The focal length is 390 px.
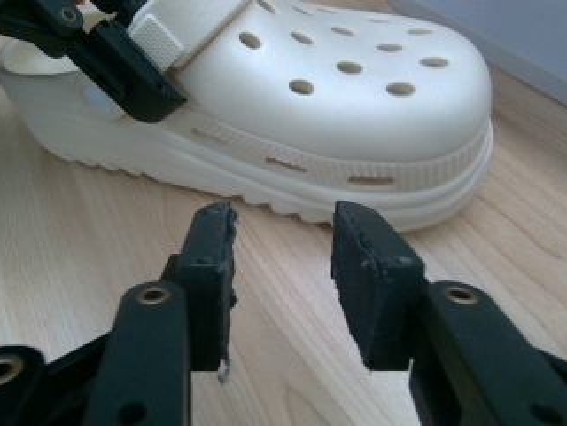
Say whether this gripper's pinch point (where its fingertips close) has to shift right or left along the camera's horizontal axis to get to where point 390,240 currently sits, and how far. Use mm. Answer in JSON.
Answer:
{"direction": "right", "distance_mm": 23}

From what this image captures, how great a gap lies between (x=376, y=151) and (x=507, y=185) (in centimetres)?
8.3

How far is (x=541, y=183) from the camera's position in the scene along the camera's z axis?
0.637ft

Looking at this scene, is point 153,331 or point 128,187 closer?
point 153,331

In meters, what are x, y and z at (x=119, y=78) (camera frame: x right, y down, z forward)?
(-0.061, -0.050, 0.138)

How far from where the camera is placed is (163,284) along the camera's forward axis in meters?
0.07

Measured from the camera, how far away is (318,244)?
0.19 meters

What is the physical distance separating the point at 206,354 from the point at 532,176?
0.613 ft

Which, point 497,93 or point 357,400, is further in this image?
point 497,93

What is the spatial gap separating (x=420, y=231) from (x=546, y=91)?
11.2cm

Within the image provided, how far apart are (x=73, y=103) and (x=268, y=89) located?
0.353 ft

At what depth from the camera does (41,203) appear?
0.728ft

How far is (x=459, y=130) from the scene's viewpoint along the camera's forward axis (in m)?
0.16

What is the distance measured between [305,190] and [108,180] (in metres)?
0.12

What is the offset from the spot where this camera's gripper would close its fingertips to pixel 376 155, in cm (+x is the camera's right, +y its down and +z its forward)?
(3.7, -3.1, 4.4)

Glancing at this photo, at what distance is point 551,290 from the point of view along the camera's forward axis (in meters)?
0.17

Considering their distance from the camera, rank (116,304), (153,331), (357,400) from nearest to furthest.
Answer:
1. (153,331)
2. (357,400)
3. (116,304)

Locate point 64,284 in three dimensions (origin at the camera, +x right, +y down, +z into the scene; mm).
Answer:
(-116, 38, 193)

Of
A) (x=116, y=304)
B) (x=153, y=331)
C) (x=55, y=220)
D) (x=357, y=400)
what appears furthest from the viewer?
(x=55, y=220)

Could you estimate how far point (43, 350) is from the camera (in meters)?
0.18

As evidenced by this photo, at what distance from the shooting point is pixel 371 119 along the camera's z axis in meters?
0.15

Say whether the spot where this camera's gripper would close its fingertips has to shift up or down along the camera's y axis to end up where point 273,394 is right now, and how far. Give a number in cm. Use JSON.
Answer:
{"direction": "down", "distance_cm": 6.7}

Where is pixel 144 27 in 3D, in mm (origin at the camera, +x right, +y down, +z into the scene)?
(-53, -70, 141)

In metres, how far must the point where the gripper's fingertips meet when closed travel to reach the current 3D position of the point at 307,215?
0.08

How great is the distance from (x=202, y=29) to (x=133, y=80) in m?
0.03

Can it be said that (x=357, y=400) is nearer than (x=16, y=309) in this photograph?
Yes

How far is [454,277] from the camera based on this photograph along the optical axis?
0.18m
